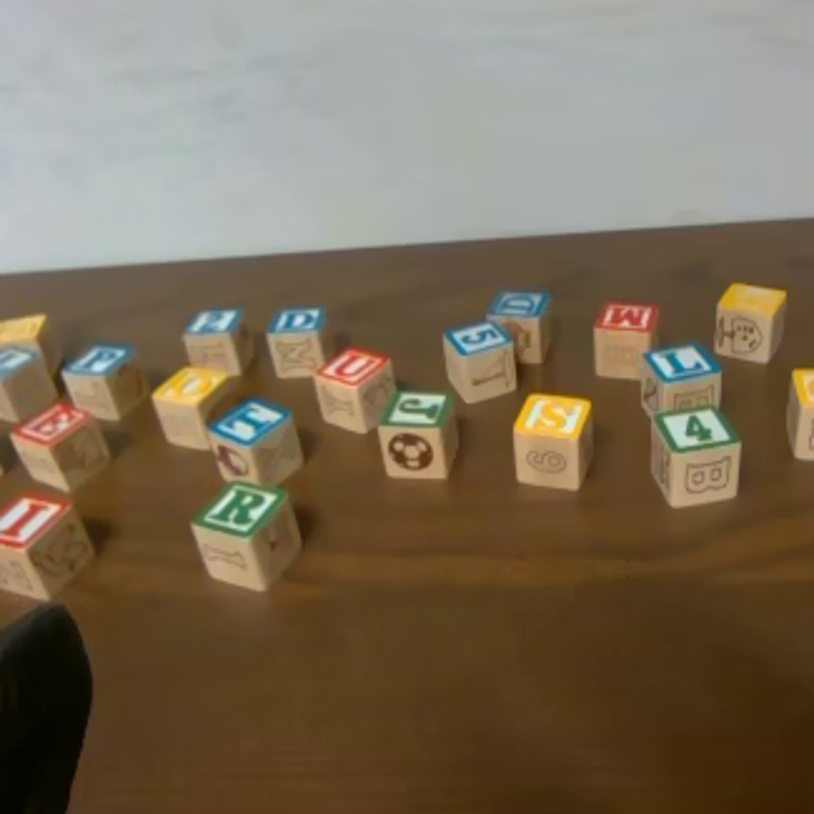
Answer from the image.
Is the cube at <554, 417> small enough across to fit a 1.6 cm opening?

No

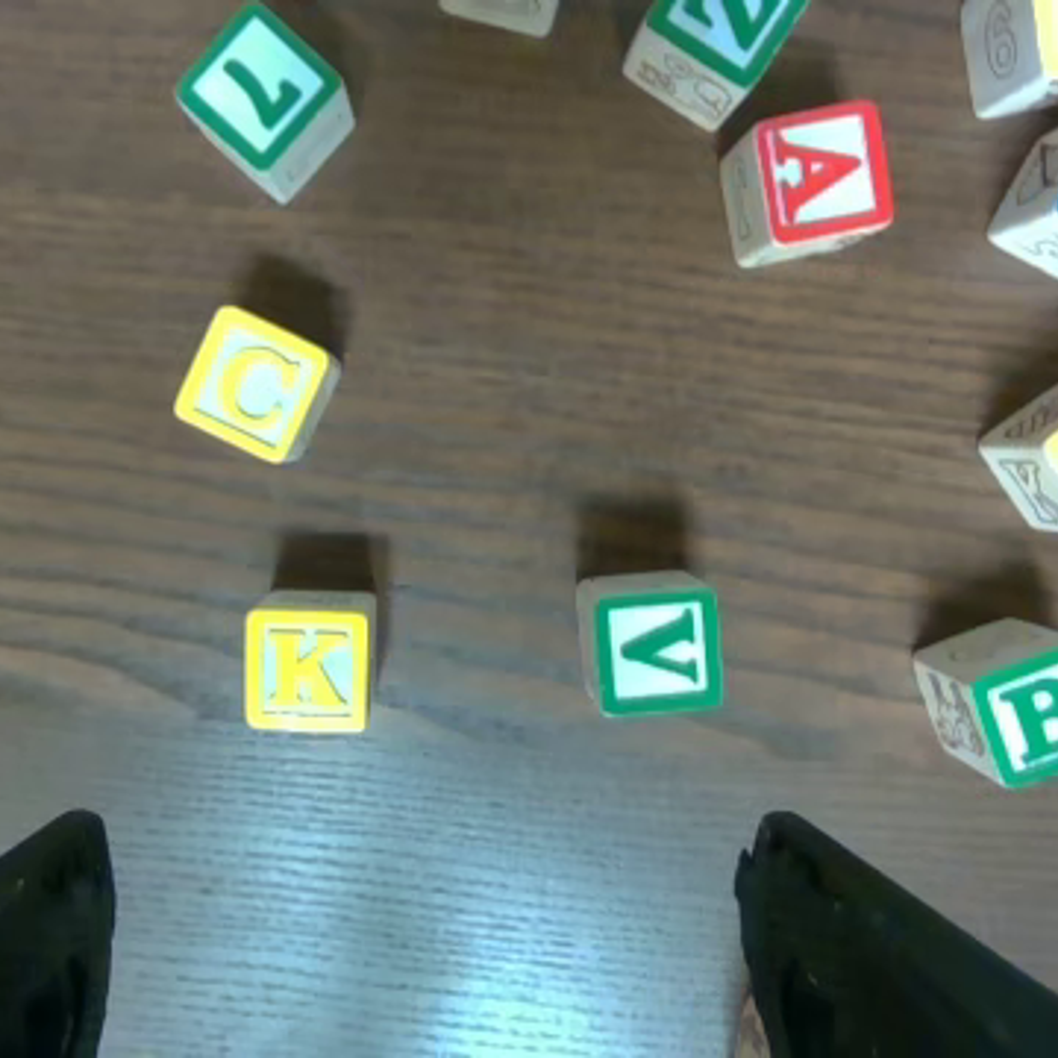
Is the yellow cube at <265, 377> small enough across to fit a 5.1 cm opening?

Yes

